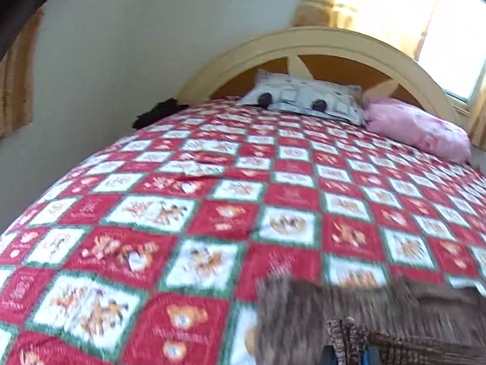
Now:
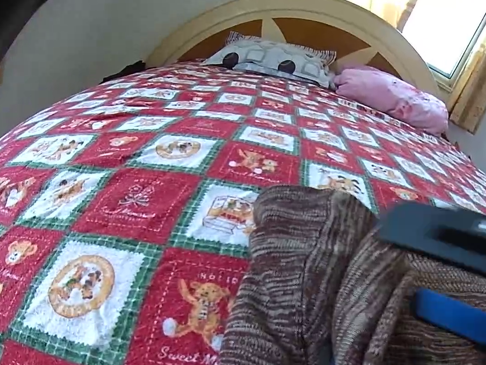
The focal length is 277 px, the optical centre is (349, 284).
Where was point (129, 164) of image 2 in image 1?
[255, 239]
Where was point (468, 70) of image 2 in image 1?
[484, 93]
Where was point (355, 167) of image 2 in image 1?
[413, 227]
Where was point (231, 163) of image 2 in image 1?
[334, 237]
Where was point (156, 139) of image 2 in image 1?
[263, 213]
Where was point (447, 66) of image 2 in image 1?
[463, 91]
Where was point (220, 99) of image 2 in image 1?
[280, 155]
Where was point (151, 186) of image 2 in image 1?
[287, 261]
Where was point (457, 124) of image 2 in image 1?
[477, 147]
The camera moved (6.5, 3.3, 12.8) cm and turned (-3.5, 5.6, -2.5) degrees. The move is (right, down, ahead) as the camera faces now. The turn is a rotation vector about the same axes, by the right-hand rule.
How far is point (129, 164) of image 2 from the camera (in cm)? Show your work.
Match in image 1: (255, 239)
Lens distortion: too large to triangulate
Estimated depth ≈ 18.5 cm
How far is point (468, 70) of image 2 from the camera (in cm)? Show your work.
Match in image 1: (484, 93)
Lens distortion: too large to triangulate
Estimated depth ≈ 118.8 cm
